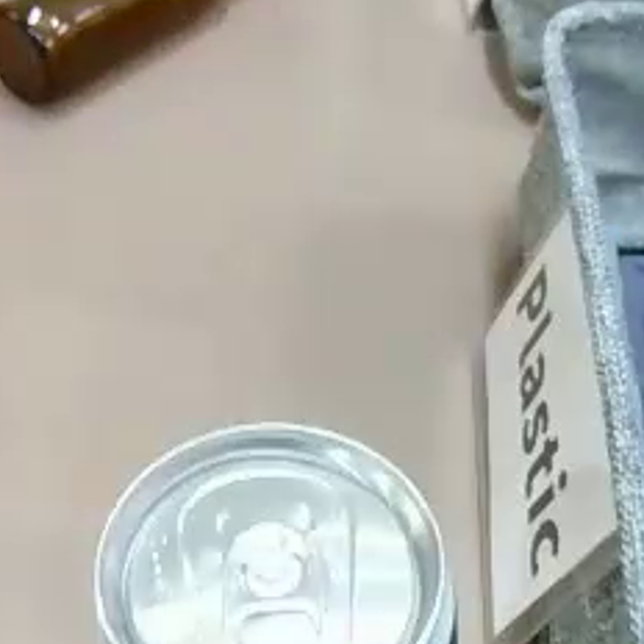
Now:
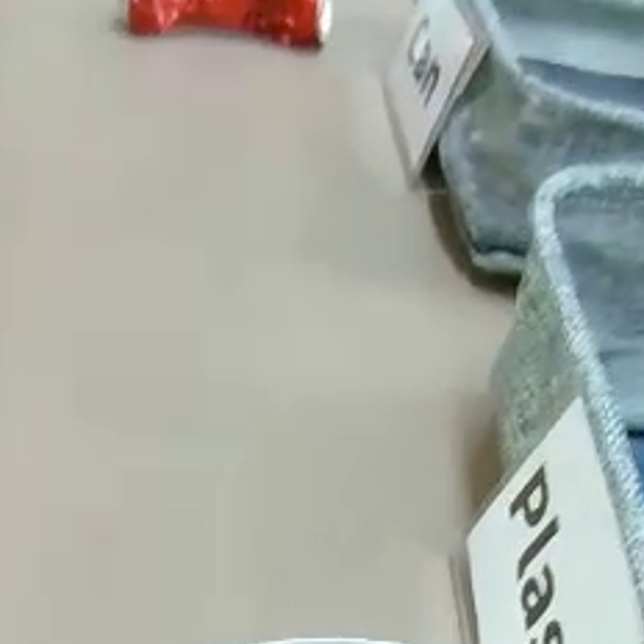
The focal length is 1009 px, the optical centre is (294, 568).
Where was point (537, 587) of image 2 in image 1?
[532, 373]
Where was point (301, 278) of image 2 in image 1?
[353, 113]
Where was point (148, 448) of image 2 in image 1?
[200, 260]
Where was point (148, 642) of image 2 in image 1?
[187, 425]
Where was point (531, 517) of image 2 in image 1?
[532, 314]
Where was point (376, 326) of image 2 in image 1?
[420, 155]
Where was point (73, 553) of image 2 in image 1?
[125, 350]
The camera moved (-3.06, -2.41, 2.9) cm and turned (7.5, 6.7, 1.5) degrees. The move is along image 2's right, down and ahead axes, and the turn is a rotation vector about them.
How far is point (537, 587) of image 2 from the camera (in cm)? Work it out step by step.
Same point in image 1: (532, 373)
Lens distortion: too large to triangulate
Estimated depth ≈ 26.3 cm
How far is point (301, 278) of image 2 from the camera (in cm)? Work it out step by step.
Same point in image 1: (353, 113)
Lens distortion: too large to triangulate
Estimated depth ≈ 40.1 cm
